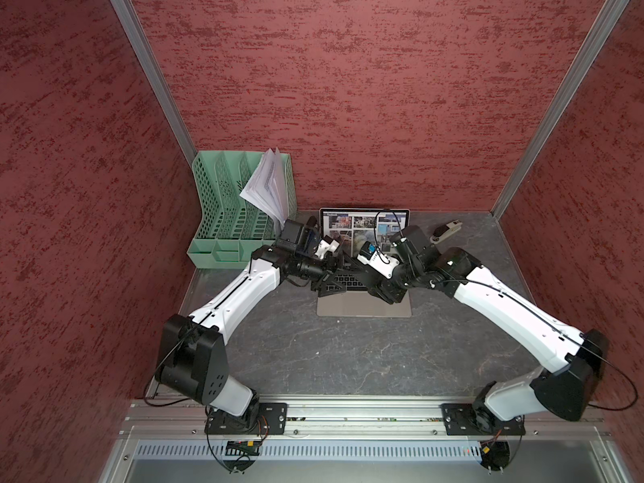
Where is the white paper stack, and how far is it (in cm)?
(268, 187), 89.3 cm
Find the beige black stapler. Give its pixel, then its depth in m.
(440, 232), 1.110 m
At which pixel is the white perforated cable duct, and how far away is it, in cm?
(468, 450), 71.9 cm
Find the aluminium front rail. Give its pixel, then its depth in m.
(385, 421), 0.768 m
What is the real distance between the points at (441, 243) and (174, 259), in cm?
95.1
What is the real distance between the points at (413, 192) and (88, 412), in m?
1.165
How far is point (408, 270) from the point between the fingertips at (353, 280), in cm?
19.1
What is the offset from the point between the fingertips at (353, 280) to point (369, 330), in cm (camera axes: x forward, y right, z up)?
14.5, 5.5, -17.7
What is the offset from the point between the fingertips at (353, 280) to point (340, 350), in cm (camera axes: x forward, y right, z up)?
10.4, -3.5, -22.3
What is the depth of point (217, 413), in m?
0.759
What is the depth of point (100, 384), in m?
0.673
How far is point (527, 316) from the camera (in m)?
0.453
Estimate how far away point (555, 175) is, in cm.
93.8
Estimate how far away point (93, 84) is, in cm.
64.6
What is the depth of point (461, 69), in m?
0.831
